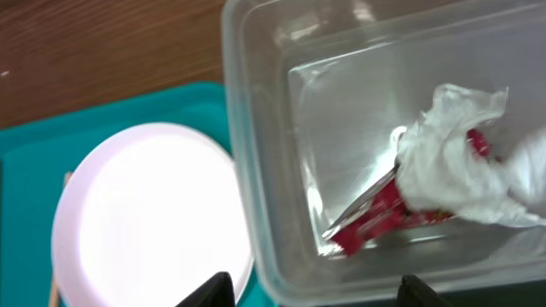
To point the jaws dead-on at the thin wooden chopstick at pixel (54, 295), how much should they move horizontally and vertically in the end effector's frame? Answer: 23.8 cm left; 17.0 cm down.
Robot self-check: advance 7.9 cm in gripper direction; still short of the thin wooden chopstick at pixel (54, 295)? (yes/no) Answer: Yes.
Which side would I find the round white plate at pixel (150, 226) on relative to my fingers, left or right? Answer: Left.
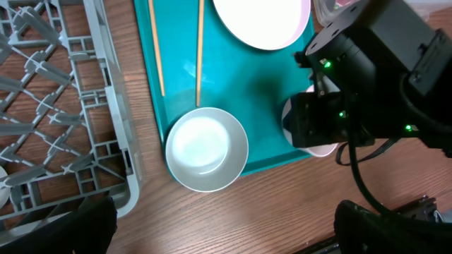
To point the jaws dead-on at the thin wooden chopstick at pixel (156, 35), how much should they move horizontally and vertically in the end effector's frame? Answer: 10.4 cm left; 4.5 cm up.
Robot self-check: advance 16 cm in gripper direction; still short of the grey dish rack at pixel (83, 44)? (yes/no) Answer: Yes.
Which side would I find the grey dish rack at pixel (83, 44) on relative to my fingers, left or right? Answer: Left.
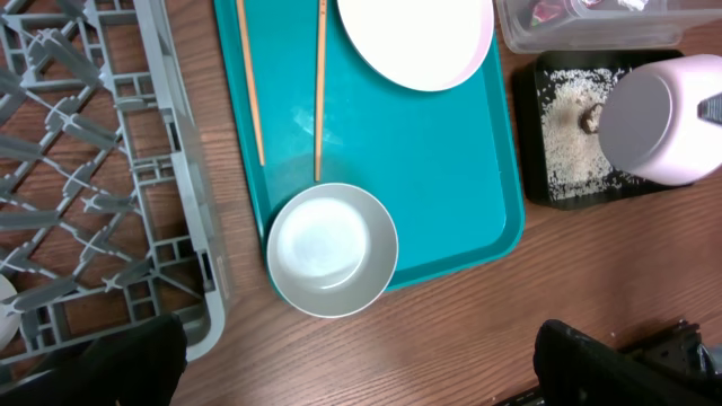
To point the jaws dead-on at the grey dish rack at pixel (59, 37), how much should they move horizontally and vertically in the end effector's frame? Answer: 19.6 cm left; 6.5 cm up.
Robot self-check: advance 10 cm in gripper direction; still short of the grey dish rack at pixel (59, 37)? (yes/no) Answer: Yes.
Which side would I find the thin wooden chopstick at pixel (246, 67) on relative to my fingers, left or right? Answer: Left.
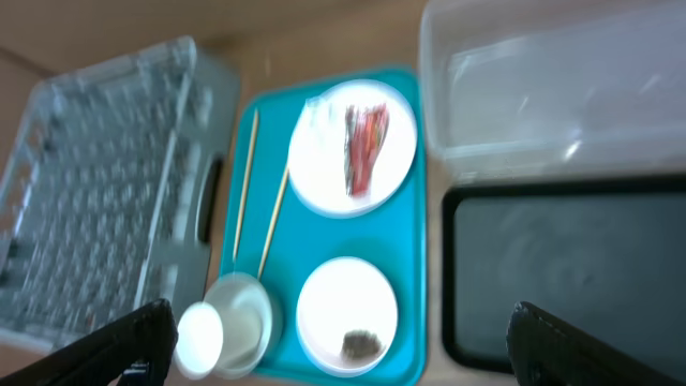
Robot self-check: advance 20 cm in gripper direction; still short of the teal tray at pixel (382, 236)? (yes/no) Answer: Yes.
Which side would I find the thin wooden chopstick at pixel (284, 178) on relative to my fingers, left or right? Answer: Left.
